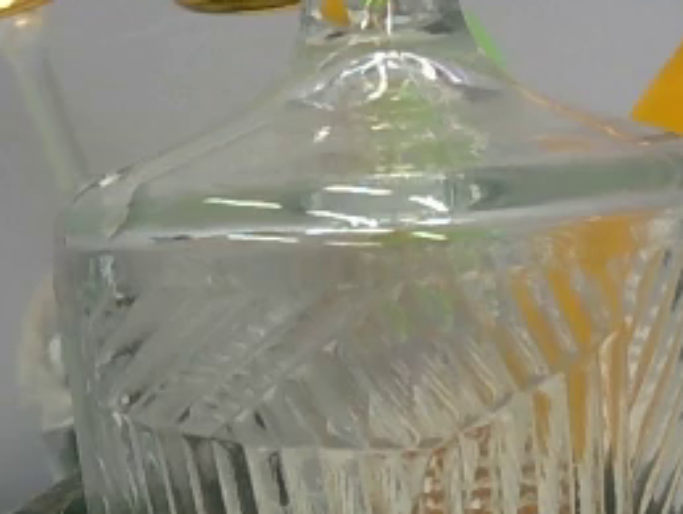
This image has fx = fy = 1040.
<question>depth of the point at (423, 351)
Answer in millimeters. Number only.</question>
<answer>81</answer>
<question>Could you estimate how far the point at (410, 475) is from the camera, in millimeters? Number only.</question>
<answer>82</answer>
<question>What is the true 3D distance from the point at (423, 351) to the point at (196, 32), in millimeters? Number only.</question>
<answer>543</answer>
<question>which of the point at (196, 32) and the point at (349, 325) does the camera see from farther away</question>
<answer>point at (196, 32)</answer>
